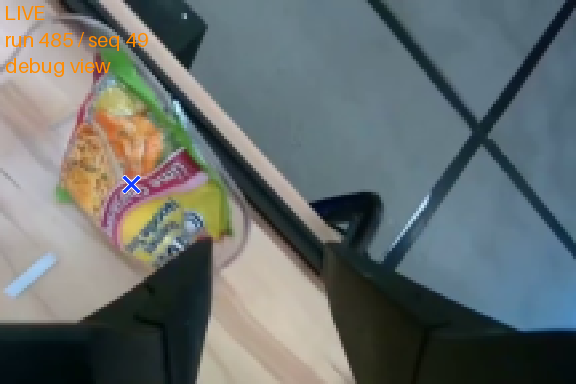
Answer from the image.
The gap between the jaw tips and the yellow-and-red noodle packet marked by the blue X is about 126 millimetres.
